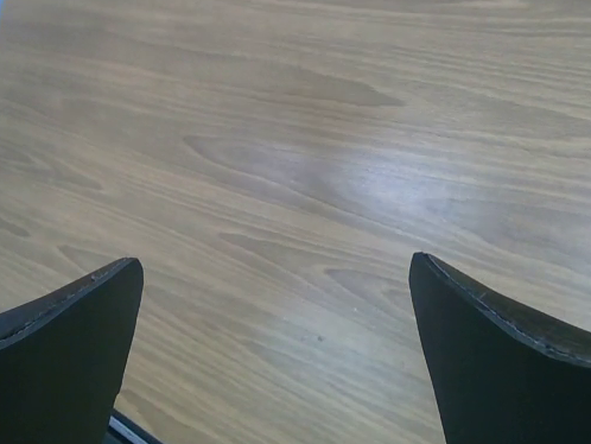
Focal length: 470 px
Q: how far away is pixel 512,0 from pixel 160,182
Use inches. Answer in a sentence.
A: As the crow flies, pixel 160,182 to pixel 512,0 is 12.1 inches.
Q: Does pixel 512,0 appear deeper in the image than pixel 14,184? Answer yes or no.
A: No
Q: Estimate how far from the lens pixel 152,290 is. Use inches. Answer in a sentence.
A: Along the camera's viewing axis, pixel 152,290 is 16.2 inches out.
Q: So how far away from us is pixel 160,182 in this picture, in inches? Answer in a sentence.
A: Seen from the camera, pixel 160,182 lies at a depth of 16.5 inches.
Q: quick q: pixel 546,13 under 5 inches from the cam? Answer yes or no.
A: No
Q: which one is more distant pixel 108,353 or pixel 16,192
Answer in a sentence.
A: In this photo, of pixel 108,353 and pixel 16,192, the more distant one is pixel 16,192.
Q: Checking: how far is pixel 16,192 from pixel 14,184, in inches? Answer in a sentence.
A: The actual distance between pixel 16,192 and pixel 14,184 is close to 0.4 inches.
